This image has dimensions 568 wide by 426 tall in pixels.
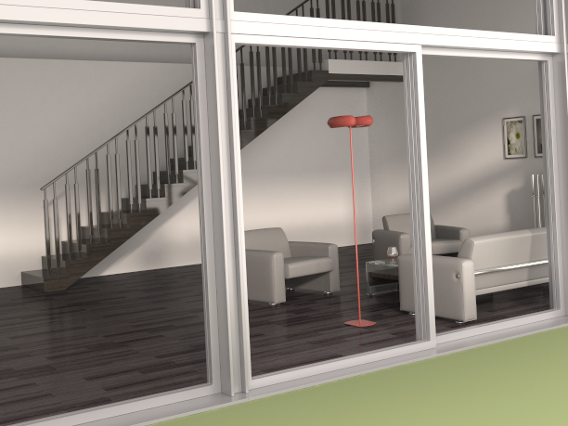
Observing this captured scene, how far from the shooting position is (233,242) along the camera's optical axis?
5066 mm

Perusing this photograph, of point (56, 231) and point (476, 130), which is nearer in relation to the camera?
point (56, 231)

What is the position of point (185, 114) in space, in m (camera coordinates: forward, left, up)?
(11.19, 1.34, 1.34)

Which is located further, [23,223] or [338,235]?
[338,235]

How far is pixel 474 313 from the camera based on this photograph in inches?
270

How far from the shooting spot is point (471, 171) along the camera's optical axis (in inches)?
478

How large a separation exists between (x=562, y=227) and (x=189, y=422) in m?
3.74

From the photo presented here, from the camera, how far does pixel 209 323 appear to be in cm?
509

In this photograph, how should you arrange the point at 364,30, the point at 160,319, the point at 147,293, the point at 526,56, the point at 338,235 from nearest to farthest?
the point at 364,30, the point at 526,56, the point at 160,319, the point at 147,293, the point at 338,235

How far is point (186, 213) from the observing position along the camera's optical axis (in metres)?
12.3

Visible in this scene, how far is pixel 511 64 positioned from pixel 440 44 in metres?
5.80

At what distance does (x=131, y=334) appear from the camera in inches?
286

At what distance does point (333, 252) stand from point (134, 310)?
2.15 meters

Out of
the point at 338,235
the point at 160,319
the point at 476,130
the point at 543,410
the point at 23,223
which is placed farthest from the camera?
the point at 338,235

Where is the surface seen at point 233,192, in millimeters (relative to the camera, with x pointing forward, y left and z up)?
(5040, 307, 127)

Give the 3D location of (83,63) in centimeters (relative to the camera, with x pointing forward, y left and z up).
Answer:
(1143, 278, 207)

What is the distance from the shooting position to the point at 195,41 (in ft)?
16.4

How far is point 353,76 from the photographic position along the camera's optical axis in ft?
41.7

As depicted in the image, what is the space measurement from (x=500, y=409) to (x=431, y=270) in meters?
1.58

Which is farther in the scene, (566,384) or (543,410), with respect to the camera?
(566,384)

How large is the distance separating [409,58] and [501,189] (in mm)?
6213

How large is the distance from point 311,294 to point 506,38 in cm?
370

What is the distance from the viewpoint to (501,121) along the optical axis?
11.6m
